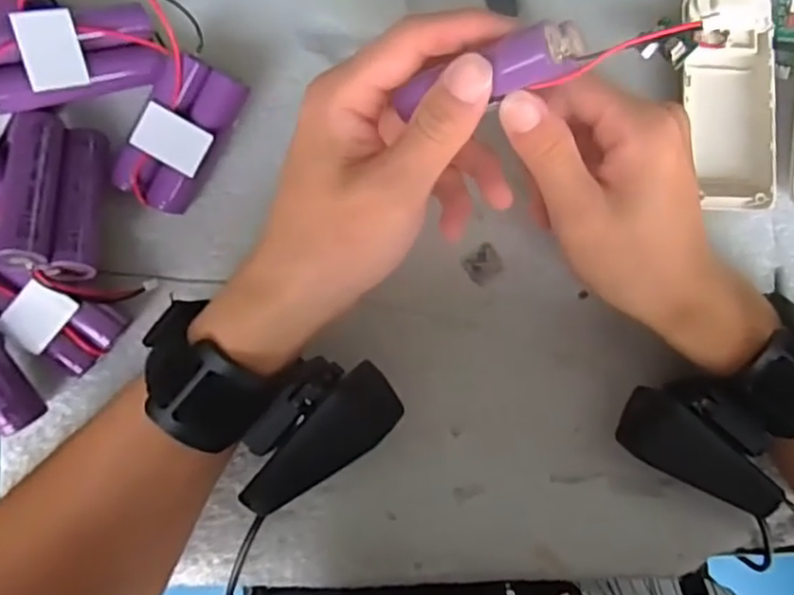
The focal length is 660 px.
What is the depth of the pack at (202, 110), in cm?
29.0
